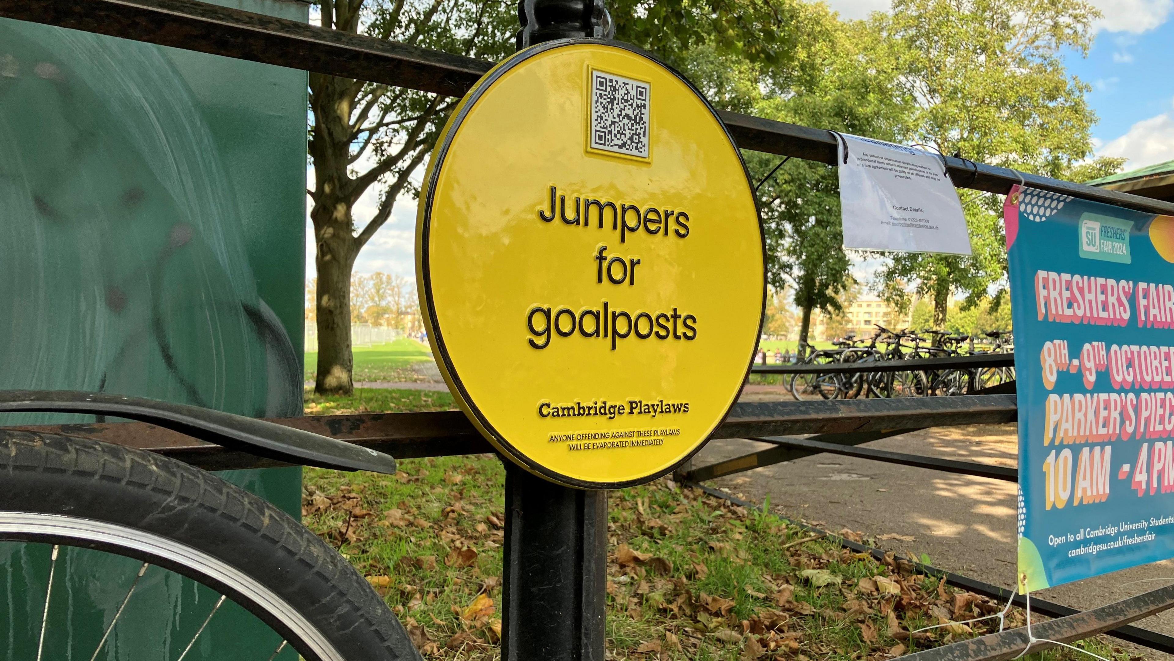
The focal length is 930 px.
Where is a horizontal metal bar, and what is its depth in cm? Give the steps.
Location: (465, 438)
Edge pixels: (42, 431), (1014, 409)
Apparent size = sqrt((1014 - 42)^2 + (431 - 409)^2) = 972 px
Real size: about 100.4 cm
Distance = focal length * real size / apparent size = 930 * 100.4 / 972 = 96.1 cm
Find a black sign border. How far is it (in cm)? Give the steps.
Location: (427, 268)
Edge pixels: (533, 46), (575, 487)
Apparent size = sqrt((575 - 533)^2 + (487 - 46)^2) = 443 px
Real size: about 41.7 cm
Distance = focal length * real size / apparent size = 930 * 41.7 / 443 = 87.5 cm
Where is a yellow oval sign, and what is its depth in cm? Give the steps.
Location: (589, 263)
Edge pixels: (568, 41), (614, 486)
Apparent size = sqrt((614 - 568)^2 + (486 - 41)^2) = 447 px
Real size: about 45.3 cm
Distance = focal length * real size / apparent size = 930 * 45.3 / 447 = 94.2 cm
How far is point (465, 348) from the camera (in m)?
0.874
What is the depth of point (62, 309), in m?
1.177
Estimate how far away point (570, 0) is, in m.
0.994
